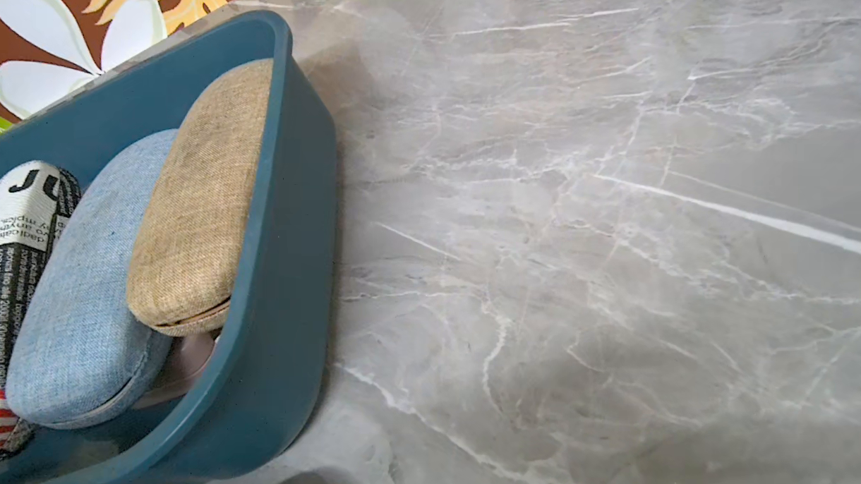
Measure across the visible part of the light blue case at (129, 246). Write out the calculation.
Real size ≈ 15.4 cm
Opposite edges: (60, 428), (174, 130)
Apparent size = √((174 - 60)² + (428 - 130)²) = 319 px
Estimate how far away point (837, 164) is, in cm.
19.8
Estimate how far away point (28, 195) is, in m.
0.251
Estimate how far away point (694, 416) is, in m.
0.174
